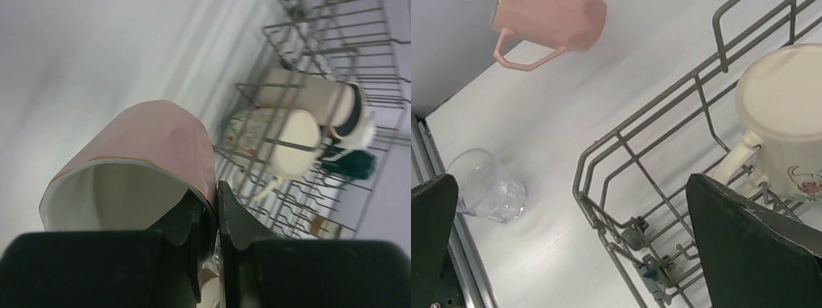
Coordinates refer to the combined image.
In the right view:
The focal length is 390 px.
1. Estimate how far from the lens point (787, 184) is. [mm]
around 366 mm
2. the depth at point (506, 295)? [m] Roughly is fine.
around 0.49 m
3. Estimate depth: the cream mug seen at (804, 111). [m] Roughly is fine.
around 0.32 m
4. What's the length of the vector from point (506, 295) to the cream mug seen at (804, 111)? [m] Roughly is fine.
around 0.40 m
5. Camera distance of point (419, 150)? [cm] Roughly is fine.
around 64 cm
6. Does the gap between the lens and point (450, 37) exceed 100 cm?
no
